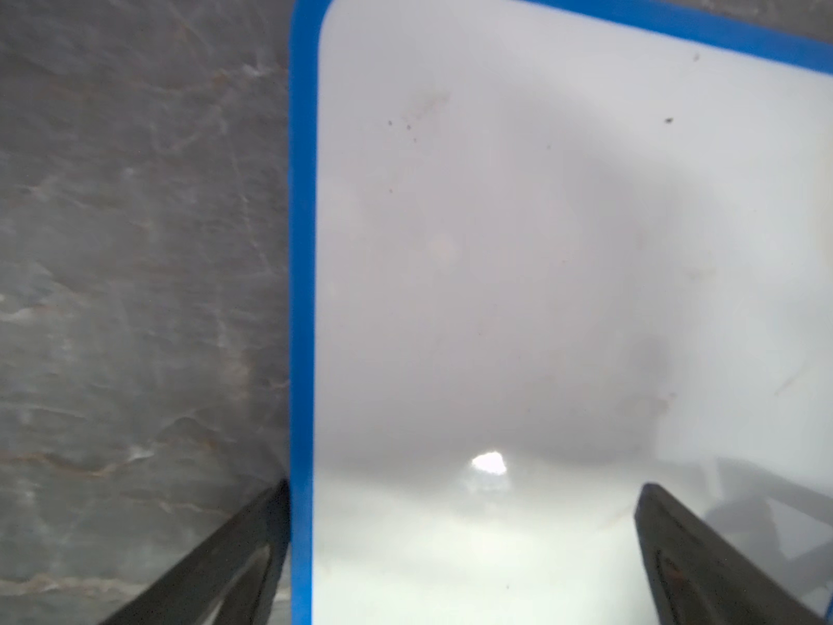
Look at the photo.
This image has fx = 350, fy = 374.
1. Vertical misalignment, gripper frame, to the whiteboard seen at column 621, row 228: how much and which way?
64 mm up
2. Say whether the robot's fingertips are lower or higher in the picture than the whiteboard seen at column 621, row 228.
lower
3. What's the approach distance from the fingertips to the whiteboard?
approximately 26 mm
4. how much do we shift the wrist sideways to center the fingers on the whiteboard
43 mm right
